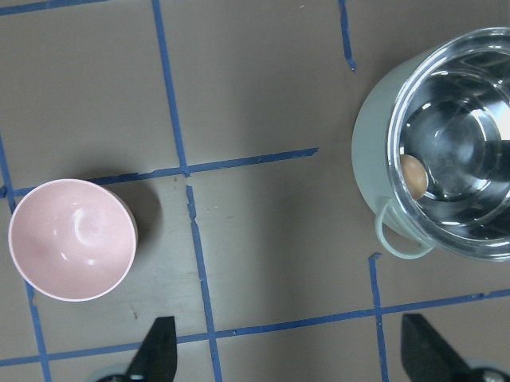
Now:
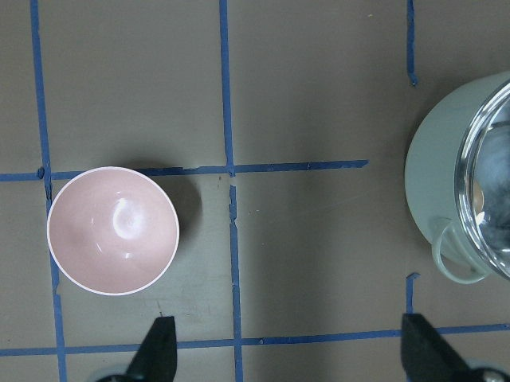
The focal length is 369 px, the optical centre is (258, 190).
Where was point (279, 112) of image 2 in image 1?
[225, 110]
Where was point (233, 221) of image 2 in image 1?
[194, 220]
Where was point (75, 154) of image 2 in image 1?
[34, 171]
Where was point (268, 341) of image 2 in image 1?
[242, 331]
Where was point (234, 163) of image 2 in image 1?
[187, 164]
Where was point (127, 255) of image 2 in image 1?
[91, 262]
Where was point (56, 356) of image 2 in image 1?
[39, 363]
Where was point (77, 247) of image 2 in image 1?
[43, 259]
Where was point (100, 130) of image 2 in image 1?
[55, 145]
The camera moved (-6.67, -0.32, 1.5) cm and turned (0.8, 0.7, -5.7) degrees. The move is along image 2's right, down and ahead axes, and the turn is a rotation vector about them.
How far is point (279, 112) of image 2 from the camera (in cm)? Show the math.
In image 1: (225, 110)
Lens distortion: small
With the camera's turn undone = (225, 110) rotated by (-0.8, -0.7, 5.7) degrees = (228, 112)
Parallax in x = 228 - 279 = -51 px
Pixels from centre = 228 - 258 = -30 px
Depth = (focal length × move right - pixels from centre × move ahead) / parallax = (369 × (-6.67) - (-30) × 1.5) / (-51) = (-2461.23 - (-45)) / (-51) = -2416.23 / (-51) = 47.4 cm
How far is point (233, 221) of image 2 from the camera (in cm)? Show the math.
In image 1: (194, 220)
Lens distortion: small
With the camera's turn undone = (194, 220) rotated by (-0.8, -0.7, 5.7) degrees = (186, 219)
Parallax in x = 186 - 233 = -47 px
Pixels from centre = 186 - 258 = -72 px
Depth = (focal length × move right - pixels from centre × move ahead) / parallax = (369 × (-6.67) - (-72) × 1.5) / (-47) = (-2461.23 - (-108)) / (-47) = -2353.23 / (-47) = 50.1 cm
